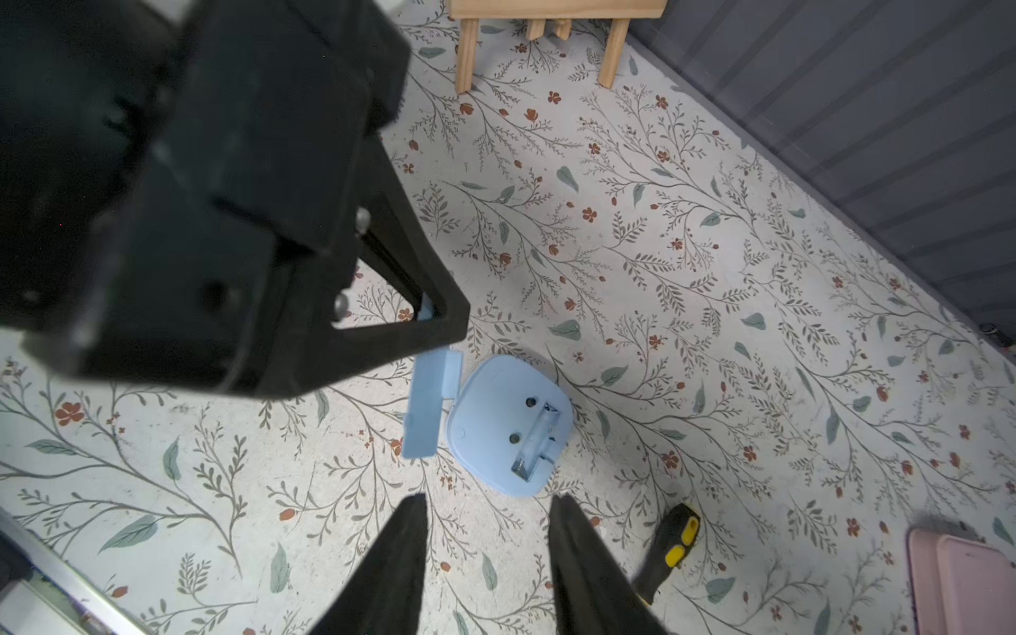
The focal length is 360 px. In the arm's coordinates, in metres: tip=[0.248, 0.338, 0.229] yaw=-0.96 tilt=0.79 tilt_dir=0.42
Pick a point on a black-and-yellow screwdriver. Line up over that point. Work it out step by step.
Black-and-yellow screwdriver: at (675, 536)
Going straight down, the gripper lands at: (443, 459)
Error right in the picture ~ 0.201 m
Error up in the picture ~ -0.059 m
Picture right, in the arm's axes = (cos(yaw), sin(yaw)) = (cos(-0.96), sin(-0.96)) = (0.574, -0.819)
Picture up, in the arm's axes = (-sin(yaw), cos(yaw)) = (0.819, 0.574)
Move = error right * picture right + error up * picture up = 0.201 * (0.574, -0.819) + (-0.059) * (0.819, 0.574) = (0.067, -0.198) m
New position = tip + move = (0.248, 0.338) + (0.067, -0.198) = (0.315, 0.140) m
Length of the move = sqrt(0.067**2 + (-0.198)**2) = 0.209 m
Lined up before moving (within 0.02 m)? 0.209 >= 0.02, so no
